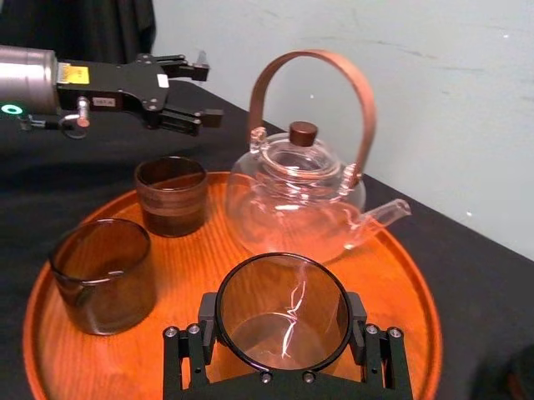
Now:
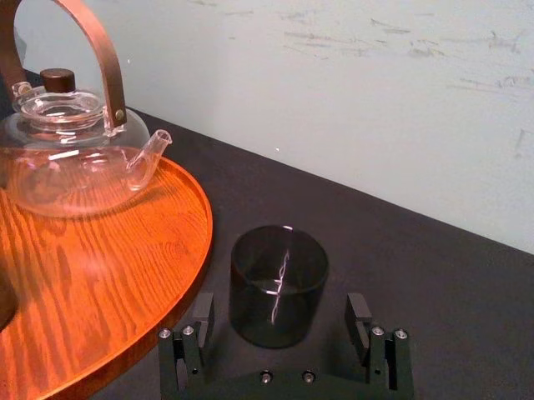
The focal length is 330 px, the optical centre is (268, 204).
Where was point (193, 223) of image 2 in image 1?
[402, 295]
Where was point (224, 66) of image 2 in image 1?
[427, 119]
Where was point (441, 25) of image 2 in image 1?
out of view
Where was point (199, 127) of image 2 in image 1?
[375, 172]
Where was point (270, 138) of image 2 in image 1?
[464, 201]
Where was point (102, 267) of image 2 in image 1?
hidden
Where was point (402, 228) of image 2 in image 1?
out of view
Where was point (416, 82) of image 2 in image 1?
out of view
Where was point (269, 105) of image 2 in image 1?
[474, 167]
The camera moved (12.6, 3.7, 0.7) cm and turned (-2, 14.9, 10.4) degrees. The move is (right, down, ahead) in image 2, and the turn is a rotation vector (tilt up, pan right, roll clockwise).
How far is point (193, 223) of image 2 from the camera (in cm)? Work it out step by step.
Same point in image 1: (402, 295)
Lens distortion: small
With the camera's turn undone = (402, 295) rotated by (2, -14.9, -10.4) degrees = (321, 261)
Parallax in x = 321 - 193 = 128 px
Pixels from centre = 321 - 268 = 53 px
Depth = (focal length * move right - pixels from centre * move ahead) / parallax = (330 * 12.6 - 53 * 0.7) / 128 = (4158 - 37.1) / 128 = 4120.9 / 128 = 32.2 cm
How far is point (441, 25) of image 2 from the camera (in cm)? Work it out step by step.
Same point in image 1: out of view, so can't triangulate
Depth by eye: about 30.2 cm
